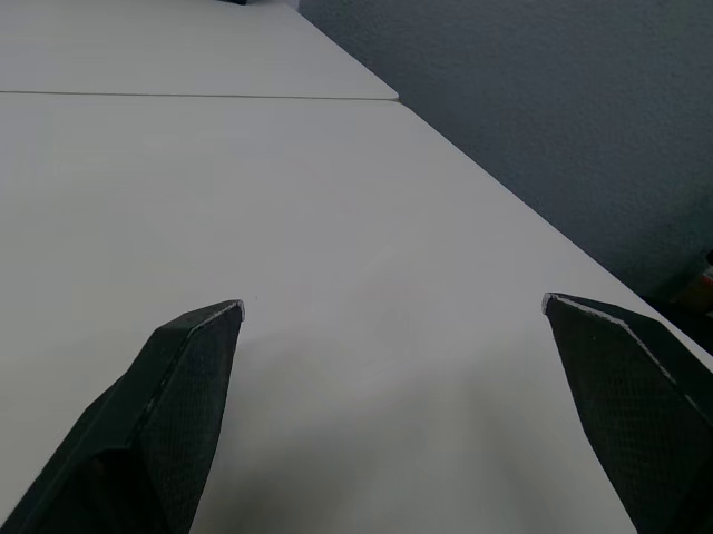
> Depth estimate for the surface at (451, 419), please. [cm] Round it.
13 centimetres.
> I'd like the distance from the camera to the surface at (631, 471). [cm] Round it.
7 centimetres.
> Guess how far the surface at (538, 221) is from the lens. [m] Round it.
0.27 metres.
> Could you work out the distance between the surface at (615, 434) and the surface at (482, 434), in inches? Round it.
2 inches.
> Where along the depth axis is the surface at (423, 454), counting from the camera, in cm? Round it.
12 centimetres.
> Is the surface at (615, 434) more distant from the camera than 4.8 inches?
No.
